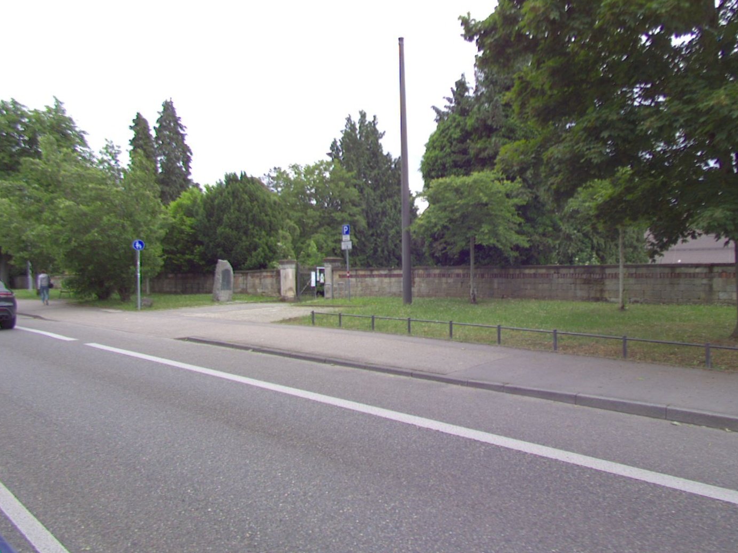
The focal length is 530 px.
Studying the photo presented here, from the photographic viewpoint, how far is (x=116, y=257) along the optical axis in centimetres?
2450

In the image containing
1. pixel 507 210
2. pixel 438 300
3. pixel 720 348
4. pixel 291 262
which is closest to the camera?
pixel 720 348

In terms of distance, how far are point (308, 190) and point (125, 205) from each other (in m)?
32.0

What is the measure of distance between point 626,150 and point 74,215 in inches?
872

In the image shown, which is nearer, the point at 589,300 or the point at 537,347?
the point at 537,347

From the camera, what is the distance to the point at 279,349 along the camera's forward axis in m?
10.3

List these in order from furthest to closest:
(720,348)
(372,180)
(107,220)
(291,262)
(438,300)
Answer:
(372,180)
(291,262)
(107,220)
(438,300)
(720,348)

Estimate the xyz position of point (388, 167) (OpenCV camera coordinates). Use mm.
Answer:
(2567, -13151, 66289)

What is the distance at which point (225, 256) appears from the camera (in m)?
31.2

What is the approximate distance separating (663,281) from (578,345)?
28.5 feet

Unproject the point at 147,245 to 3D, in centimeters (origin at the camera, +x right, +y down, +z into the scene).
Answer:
(-989, -136, 2493)

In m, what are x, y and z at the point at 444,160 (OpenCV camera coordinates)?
(3.12, -4.61, 21.63)

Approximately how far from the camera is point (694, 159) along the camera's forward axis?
890 cm

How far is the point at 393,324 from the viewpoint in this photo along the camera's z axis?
1314 cm

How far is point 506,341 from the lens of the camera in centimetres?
981

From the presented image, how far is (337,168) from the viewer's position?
56.6m

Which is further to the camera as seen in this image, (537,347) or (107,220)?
(107,220)

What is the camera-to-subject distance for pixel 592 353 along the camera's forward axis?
826 cm

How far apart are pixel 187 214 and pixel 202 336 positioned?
73.5 ft

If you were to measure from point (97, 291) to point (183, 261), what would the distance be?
567 cm

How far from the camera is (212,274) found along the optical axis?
33.0 meters

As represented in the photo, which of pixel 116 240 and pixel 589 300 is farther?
pixel 116 240

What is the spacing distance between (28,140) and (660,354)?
5897 cm
